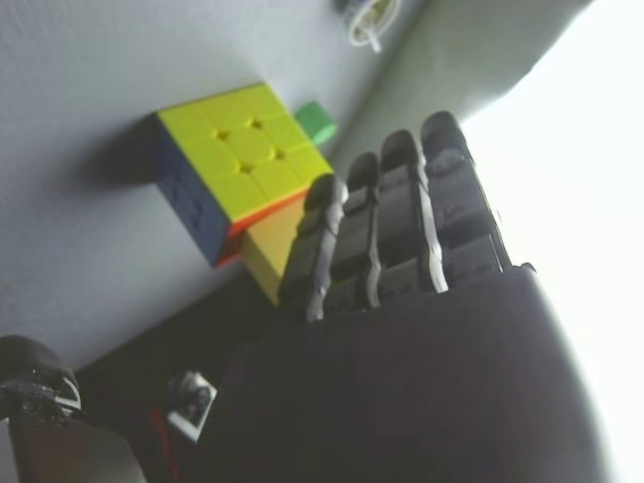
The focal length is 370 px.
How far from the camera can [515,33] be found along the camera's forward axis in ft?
0.96

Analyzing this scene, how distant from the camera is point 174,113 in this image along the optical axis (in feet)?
0.80

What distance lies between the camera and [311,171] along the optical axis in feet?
0.87

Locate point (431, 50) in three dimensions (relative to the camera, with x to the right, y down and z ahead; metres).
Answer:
(0.101, -0.176, 0.349)

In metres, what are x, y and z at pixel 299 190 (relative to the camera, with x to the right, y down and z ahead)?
(-0.015, -0.035, 0.255)

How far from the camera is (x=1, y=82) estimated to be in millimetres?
163

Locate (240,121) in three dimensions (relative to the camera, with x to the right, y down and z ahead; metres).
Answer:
(-0.056, -0.083, 0.261)

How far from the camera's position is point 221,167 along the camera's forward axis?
0.24 metres

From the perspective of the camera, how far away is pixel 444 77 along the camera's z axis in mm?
352

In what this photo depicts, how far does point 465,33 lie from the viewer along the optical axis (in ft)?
1.05

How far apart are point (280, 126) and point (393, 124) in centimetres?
19.5

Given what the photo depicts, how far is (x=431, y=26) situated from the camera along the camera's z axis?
339 mm

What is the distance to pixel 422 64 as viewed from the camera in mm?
363
